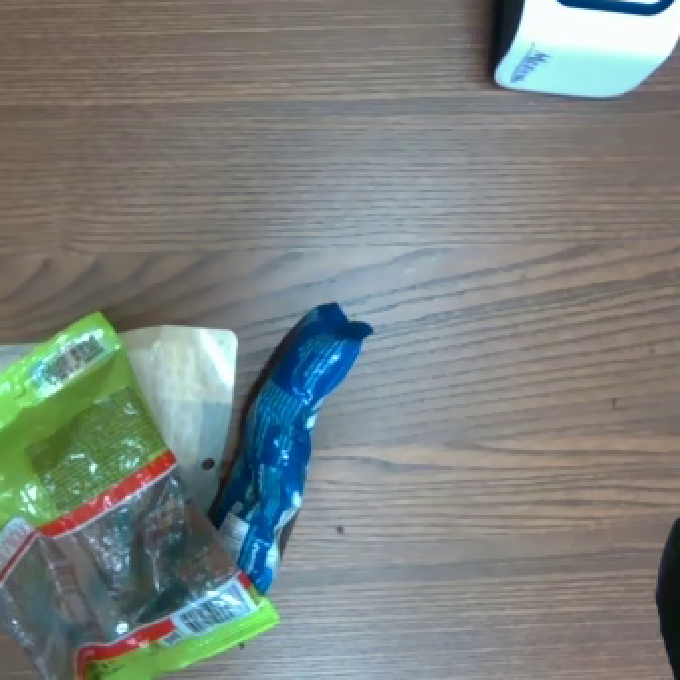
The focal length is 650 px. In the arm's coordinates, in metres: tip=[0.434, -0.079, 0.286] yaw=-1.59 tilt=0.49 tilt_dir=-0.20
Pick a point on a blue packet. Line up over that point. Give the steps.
Blue packet: pixel (318, 351)
Going straight down, the gripper lands at: (262, 401)
Error right in the image ≈ 0.028 m
Error up in the image ≈ 0.028 m
Image right, in the arm's axes = (cos(yaw), sin(yaw)) = (cos(-1.59), sin(-1.59)) = (-0.019, -1.000)
Image up, in the arm's axes = (-sin(yaw), cos(yaw)) = (1.000, -0.019)
Move = error right × image right + error up × image up = 0.028 × (-0.019, -1.000) + 0.028 × (1.000, -0.019) = (0.027, -0.029) m
Goal = tip + move = (0.434, -0.079) + (0.027, -0.029) = (0.461, -0.108) m
Distance to move = √(0.027² + (-0.029)²) = 0.040 m
Lined up before moving (within 0.02 m)? 0.040 ≥ 0.02, so no
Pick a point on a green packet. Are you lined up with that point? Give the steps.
Green packet: pixel (119, 593)
Going straight down, the gripper lands at: (262, 401)
Error right in the image ≈ -0.071 m
Error up in the image ≈ -0.093 m
Image right, in the arm's axes = (cos(yaw), sin(yaw)) = (cos(-1.59), sin(-1.59)) = (-0.019, -1.000)
Image up, in the arm's axes = (-sin(yaw), cos(yaw)) = (1.000, -0.019)
Move = error right × image right + error up × image up = -0.071 × (-0.019, -1.000) + (-0.093) × (1.000, -0.019) = (-0.092, 0.073) m
Goal = tip + move = (0.434, -0.079) + (-0.092, 0.073) = (0.342, -0.006) m
Distance to move = √((-0.092)² + 0.073²) = 0.117 m
Lined up (within 0.02 m)? 0.117 ≥ 0.02, so no
